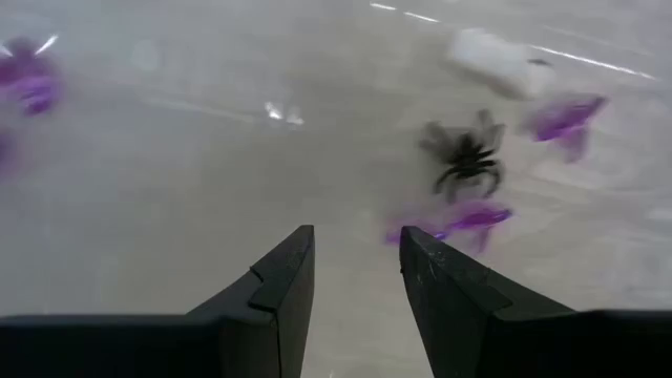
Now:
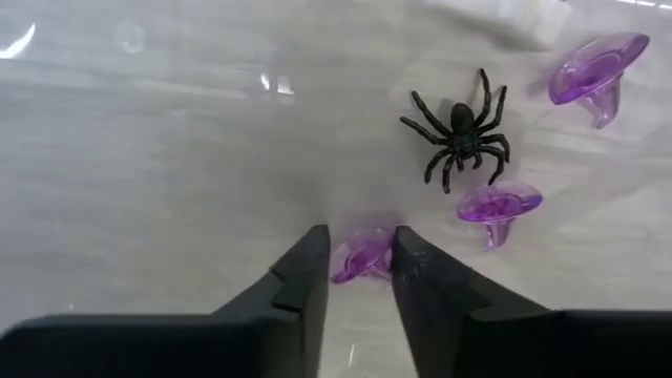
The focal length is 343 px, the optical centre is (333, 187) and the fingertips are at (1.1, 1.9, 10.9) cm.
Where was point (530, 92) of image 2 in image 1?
[519, 131]
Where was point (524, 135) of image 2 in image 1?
[511, 164]
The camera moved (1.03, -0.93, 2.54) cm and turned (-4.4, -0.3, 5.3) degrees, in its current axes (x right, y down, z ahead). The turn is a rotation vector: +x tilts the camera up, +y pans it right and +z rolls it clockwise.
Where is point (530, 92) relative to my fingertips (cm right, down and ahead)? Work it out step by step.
In image 1: (519, 131)
Lens distortion: small
Corrected for the turn = (519, 131) rotated by (4.4, 0.3, -5.3) degrees = (517, 86)
Parallax in x = 517 - 530 = -13 px
Pixels from centre = 517 - 333 = 184 px
Depth = (focal length * move right - pixels from centre * move ahead) / parallax = (343 * 1.03 - 184 * 2.54) / (-13) = (353.29 - 467.36) / (-13) = -114.07 / (-13) = 8.8 cm
Right of the camera = (x - centre x) * depth / focal length = (530 - 333) * 8.8 / 343 = 5.1 cm
Down from the camera = (y - centre y) * depth / focal length = (92 - 187) * 8.8 / 343 = -2.4 cm
From the fingertips = (right, down, depth) - fingertips = (5.1, -2.4, 8.8) - (1.1, 1.9, 10.9) = (4.0, -4.3, -2.1) cm
If I closed now, would that point be between the fingertips? no
